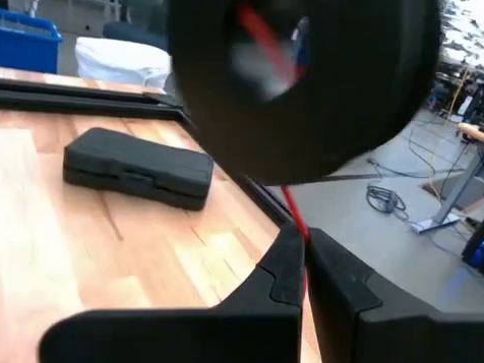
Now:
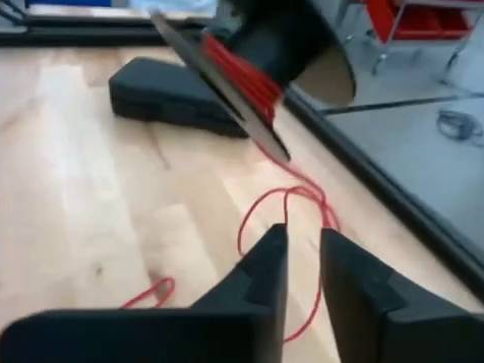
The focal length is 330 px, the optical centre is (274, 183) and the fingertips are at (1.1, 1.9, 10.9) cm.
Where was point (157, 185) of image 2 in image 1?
[108, 257]
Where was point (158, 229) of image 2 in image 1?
[108, 303]
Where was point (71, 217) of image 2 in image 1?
[10, 289]
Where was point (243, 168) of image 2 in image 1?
[198, 240]
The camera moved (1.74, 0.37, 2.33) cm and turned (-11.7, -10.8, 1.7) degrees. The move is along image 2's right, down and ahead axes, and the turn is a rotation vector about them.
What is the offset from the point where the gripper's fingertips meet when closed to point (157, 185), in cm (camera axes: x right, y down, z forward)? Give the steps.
In image 1: (108, 257)
Lens distortion: small
Without the rotation = (108, 257) rotated by (11.7, 10.8, -1.7) degrees = (184, 189)
Parallax in x = 184 - 157 = 27 px
Pixels from centre = 184 - 274 = -90 px
Depth = (focal length * move right - pixels from centre * move ahead) / parallax = (330 * 1.74 - (-90) * 2.33) / 27 = (574.2 - (-209.7)) / 27 = 783.9 / 27 = 29.0 cm
Right of the camera = (x - centre x) * depth / focal length = (157 - 274) * 29.0 / 330 = -10.3 cm
Down from the camera = (y - centre y) * depth / focal length = (185 - 183) * 29.0 / 330 = 0.2 cm
Offset = (right, down, depth) - fingertips = (-10.3, 0.2, 29.0) - (1.1, 1.9, 10.9) = (-11.4, -1.7, 18.1) cm
Between the fingers? no
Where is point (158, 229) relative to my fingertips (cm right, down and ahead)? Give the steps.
In image 1: (108, 303)
Lens distortion: small
Without the rotation = (108, 303) rotated by (11.7, 10.8, -1.7) degrees = (188, 229)
Parallax in x = 188 - 158 = 30 px
Pixels from centre = 188 - 274 = -86 px
Depth = (focal length * move right - pixels from centre * move ahead) / parallax = (330 * 1.74 - (-86) * 2.33) / 30 = (574.2 - (-200.38)) / 30 = 774.58 / 30 = 25.8 cm
Right of the camera = (x - centre x) * depth / focal length = (158 - 274) * 25.8 / 330 = -9.1 cm
Down from the camera = (y - centre y) * depth / focal length = (229 - 183) * 25.8 / 330 = 3.6 cm
Offset = (right, down, depth) - fingertips = (-9.1, 3.6, 25.8) - (1.1, 1.9, 10.9) = (-10.2, 1.7, 14.9) cm
Between the fingers? no
